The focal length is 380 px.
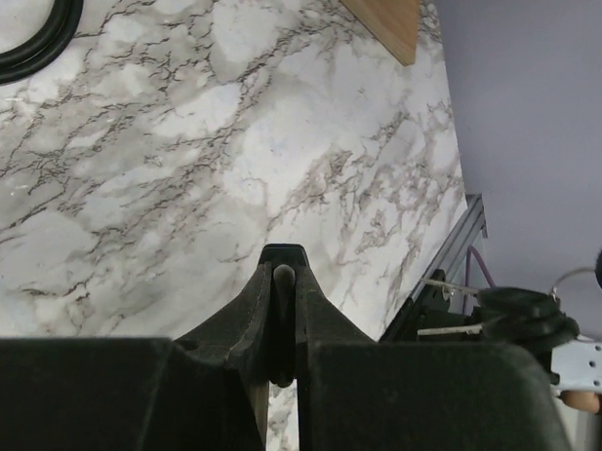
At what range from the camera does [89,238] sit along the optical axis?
7.73 inches

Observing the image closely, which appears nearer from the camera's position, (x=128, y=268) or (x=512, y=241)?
(x=128, y=268)

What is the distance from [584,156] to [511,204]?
13.0 centimetres

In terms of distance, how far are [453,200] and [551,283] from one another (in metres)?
0.27

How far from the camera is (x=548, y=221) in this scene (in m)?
0.63

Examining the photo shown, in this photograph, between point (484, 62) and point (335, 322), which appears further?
point (484, 62)

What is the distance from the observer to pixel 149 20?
218 millimetres

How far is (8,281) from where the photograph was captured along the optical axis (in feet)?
0.56

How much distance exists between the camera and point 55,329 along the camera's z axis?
18.5 cm

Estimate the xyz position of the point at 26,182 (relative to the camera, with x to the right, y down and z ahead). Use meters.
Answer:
(-0.127, -0.020, 0.175)

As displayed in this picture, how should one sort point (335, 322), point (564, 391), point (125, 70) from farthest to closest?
point (564, 391)
point (125, 70)
point (335, 322)

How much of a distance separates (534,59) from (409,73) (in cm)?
20.3

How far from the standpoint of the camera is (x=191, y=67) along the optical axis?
24.0cm

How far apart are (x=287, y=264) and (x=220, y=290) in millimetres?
127

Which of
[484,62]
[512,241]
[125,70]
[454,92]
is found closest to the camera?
[125,70]

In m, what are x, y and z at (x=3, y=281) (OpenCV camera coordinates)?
(-0.133, 0.025, 0.169)

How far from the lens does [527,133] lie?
1.899 ft

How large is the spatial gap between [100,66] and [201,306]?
0.15 metres

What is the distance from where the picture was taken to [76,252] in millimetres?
192

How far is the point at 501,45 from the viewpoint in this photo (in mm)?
539

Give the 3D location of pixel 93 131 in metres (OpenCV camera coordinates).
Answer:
(-0.107, -0.048, 0.196)

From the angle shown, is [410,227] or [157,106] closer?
[157,106]

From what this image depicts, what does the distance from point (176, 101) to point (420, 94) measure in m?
0.37
